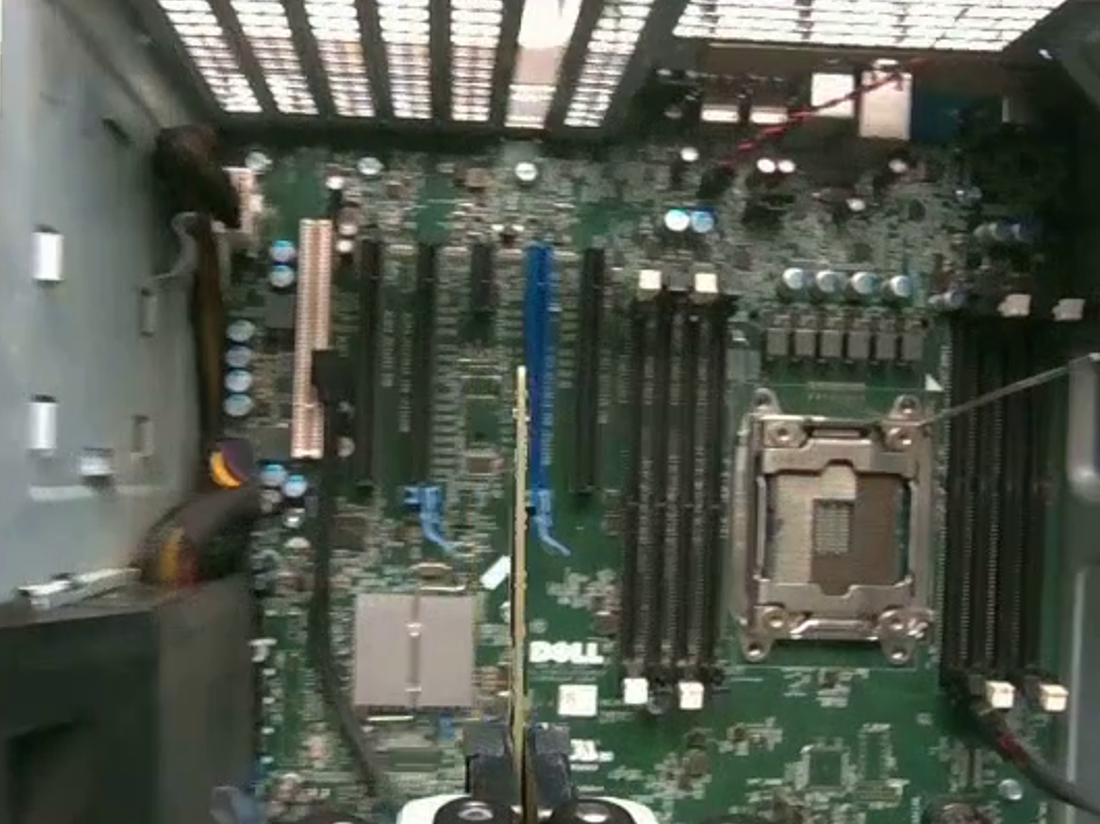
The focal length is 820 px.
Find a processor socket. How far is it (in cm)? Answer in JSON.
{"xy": [833, 492], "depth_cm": 30.9}
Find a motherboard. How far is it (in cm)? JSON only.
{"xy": [777, 557], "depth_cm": 30.9}
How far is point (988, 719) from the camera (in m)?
0.291
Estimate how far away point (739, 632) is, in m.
0.310
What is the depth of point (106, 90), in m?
0.213
